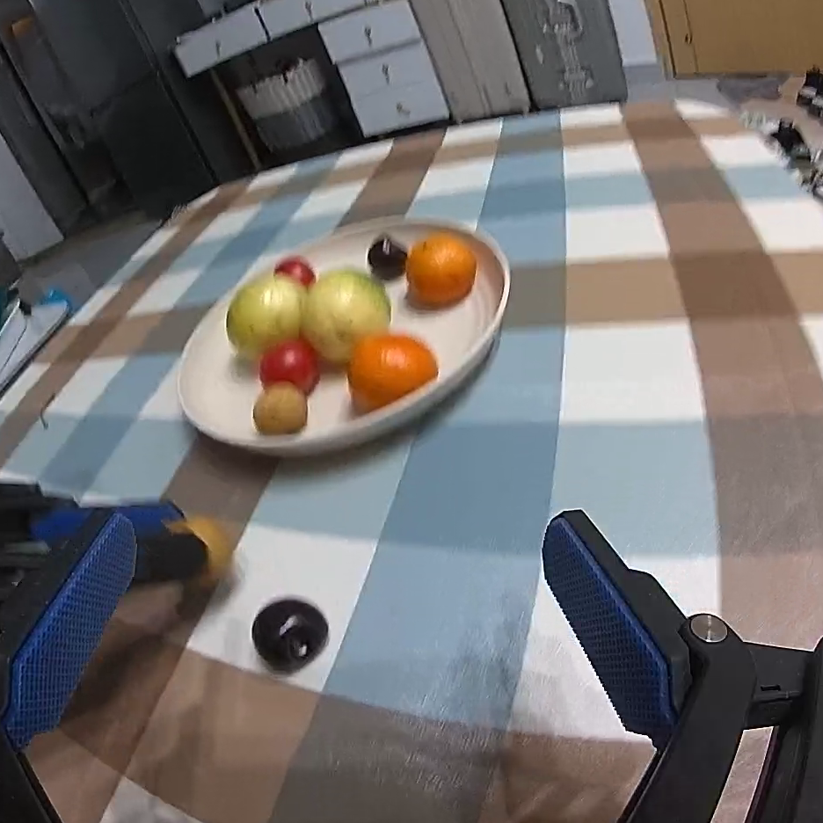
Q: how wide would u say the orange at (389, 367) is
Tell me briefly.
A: That'd be about 0.038 meters.
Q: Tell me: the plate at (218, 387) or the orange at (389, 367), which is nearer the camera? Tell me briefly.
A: That would be the orange.
